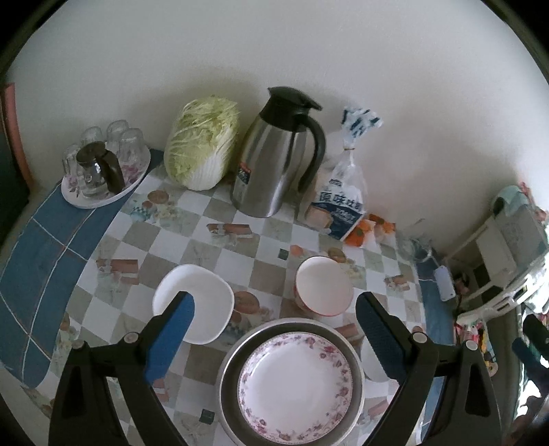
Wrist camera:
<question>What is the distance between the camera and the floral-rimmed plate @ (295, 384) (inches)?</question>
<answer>10.6 inches</answer>
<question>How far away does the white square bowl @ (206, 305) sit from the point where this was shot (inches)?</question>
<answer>11.8 inches</answer>
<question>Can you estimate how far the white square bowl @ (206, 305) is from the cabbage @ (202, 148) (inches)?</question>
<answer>10.8 inches</answer>
